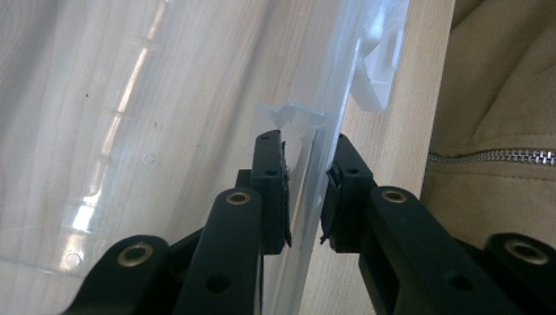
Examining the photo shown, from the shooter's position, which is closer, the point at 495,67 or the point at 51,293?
the point at 51,293

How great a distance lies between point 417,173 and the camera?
188mm

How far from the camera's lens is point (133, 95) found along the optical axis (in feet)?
0.553

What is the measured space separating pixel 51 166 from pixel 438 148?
0.798 ft

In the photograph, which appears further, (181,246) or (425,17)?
(425,17)

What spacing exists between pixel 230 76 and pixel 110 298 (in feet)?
0.497

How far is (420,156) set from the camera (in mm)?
190

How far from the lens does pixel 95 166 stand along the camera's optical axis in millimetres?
161

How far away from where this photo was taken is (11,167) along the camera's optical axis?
0.510 feet

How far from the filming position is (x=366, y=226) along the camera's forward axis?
7.8cm

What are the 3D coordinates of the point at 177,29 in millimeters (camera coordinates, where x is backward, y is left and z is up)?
(-177, 63, 80)

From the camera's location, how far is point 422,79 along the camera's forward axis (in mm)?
197

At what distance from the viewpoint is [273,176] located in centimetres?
7.6

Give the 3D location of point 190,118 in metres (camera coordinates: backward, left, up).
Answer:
(-0.172, 0.053, 0.023)

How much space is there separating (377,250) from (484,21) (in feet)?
0.749

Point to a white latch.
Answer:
(377, 79)

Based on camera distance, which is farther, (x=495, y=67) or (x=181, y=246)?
(x=495, y=67)

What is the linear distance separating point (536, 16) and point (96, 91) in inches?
11.29
